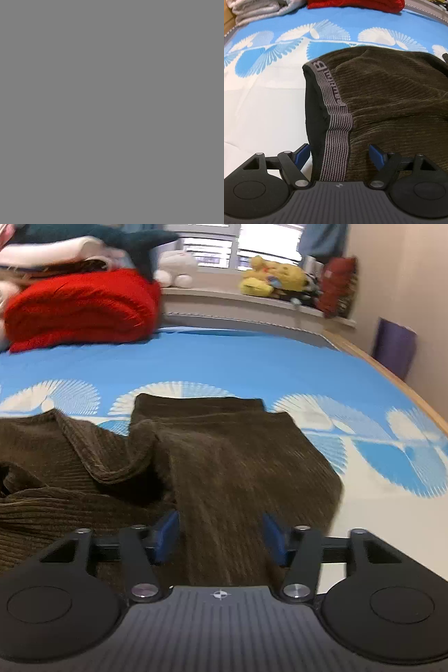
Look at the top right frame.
**What distance separates the striped grey waistband seen at 337,138 from the camera?**
19.0 cm

**how far away is the striped grey waistband seen at 337,138 from the surface at 431,131**
18.4 cm

**In this image, which is closer: the surface at 352,58 or the surface at 296,128?**
the surface at 296,128

**please estimate depth for the brown corduroy pants seen at 404,107**
21.7 cm

**How far is the surface at 431,131 from me, looking through this camera?**
19.7 cm

**40 cm — is the surface at 402,112 closer than that to the camera?**
yes

**What's the distance to the surface at 433,108 from the camera position?**
20.6 cm

**Could you work out the distance between the surface at 427,131 and the brown corduroy pants seen at 404,107?**
6.7 cm

